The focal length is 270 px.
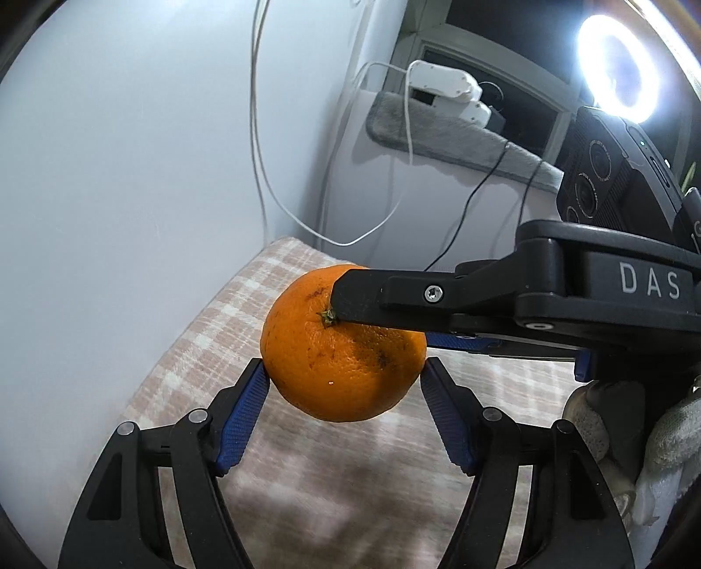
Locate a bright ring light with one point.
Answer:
[622, 74]

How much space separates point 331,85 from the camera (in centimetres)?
27.0

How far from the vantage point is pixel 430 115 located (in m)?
0.31

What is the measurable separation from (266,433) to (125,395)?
0.322ft

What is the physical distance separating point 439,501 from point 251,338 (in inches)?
7.05

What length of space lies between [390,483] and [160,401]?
0.15 metres

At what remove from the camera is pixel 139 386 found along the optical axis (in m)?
0.14

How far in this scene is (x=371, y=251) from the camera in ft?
1.56

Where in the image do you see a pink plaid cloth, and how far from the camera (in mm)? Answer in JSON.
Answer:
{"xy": [307, 482], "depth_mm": 125}

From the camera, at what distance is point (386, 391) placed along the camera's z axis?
0.10 m

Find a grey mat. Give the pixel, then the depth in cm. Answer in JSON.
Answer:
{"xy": [447, 135], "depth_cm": 32.0}

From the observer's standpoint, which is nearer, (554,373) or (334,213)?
(554,373)

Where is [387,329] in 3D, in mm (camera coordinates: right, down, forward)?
(15, 14, 97)

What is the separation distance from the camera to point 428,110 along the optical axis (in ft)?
1.00

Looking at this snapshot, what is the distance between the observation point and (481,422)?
0.220 feet

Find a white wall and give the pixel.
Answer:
(110, 175)

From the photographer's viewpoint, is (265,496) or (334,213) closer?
(265,496)

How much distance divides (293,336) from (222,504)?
64 millimetres

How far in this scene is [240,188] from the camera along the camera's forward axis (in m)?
0.20

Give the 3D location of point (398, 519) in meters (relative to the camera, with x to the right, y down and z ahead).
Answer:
(0.031, 0.135, 0.114)

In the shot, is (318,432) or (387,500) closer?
(387,500)
